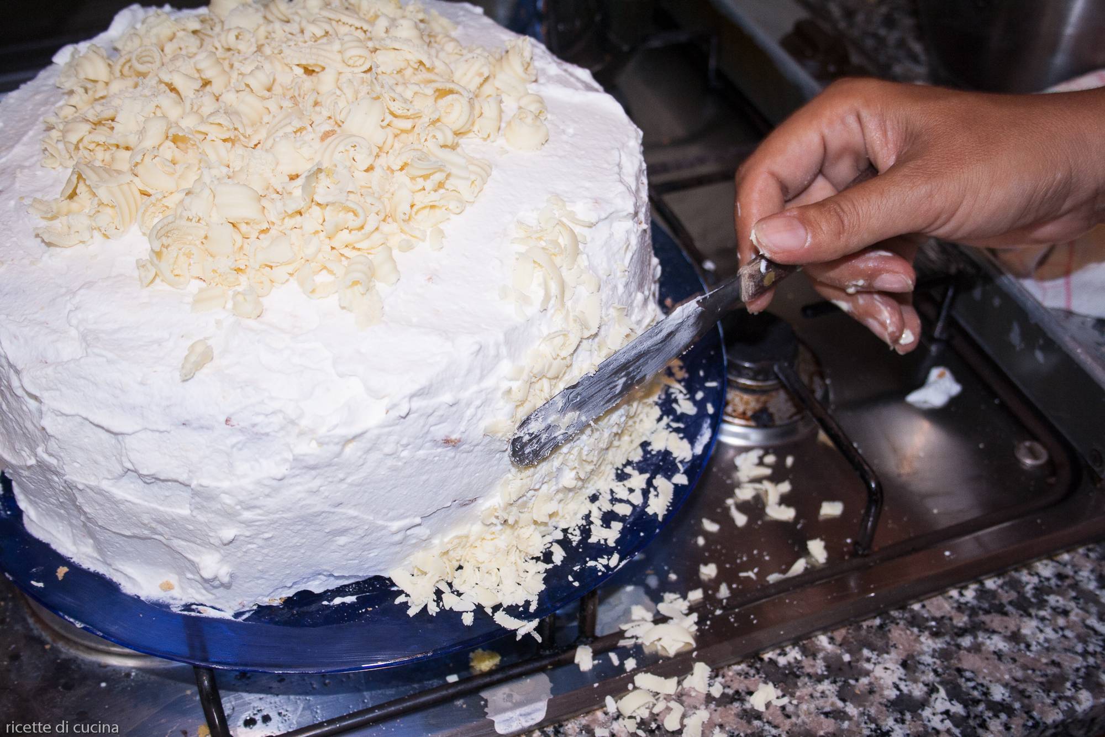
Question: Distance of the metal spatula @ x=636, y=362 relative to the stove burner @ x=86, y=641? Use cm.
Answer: The metal spatula @ x=636, y=362 lies at a distance from the stove burner @ x=86, y=641 of about 23.6 cm.

